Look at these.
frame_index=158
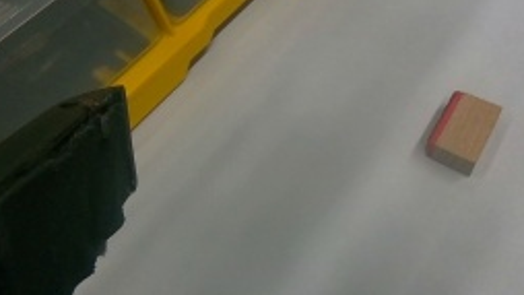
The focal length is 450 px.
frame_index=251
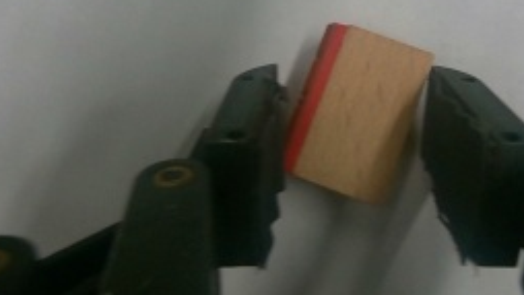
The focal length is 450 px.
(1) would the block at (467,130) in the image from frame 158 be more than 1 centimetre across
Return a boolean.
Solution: true
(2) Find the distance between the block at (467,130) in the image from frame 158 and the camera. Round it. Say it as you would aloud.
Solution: twenty-two centimetres
